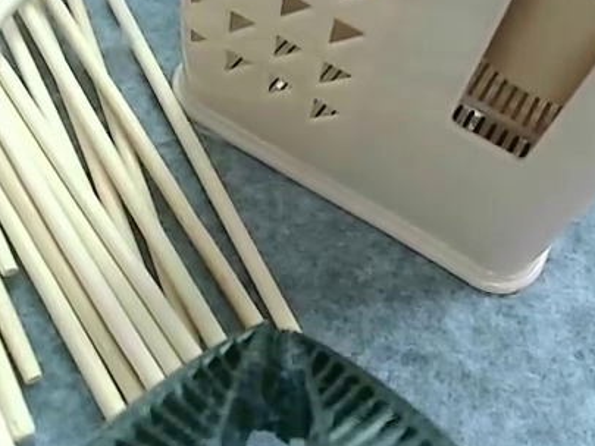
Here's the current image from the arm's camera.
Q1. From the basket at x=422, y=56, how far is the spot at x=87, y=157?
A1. 11.1 centimeters

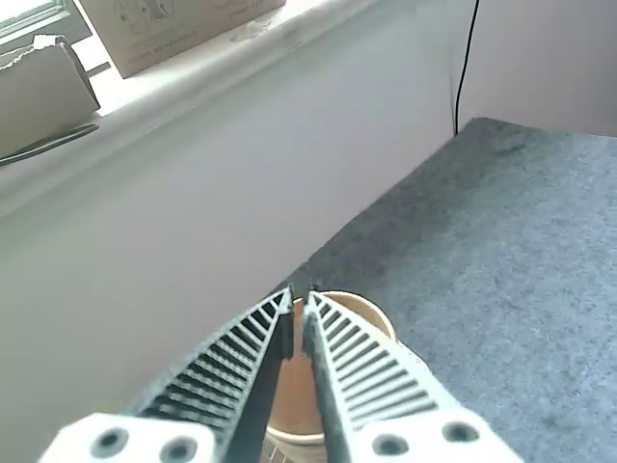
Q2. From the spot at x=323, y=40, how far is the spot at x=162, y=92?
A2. 19.4 centimeters

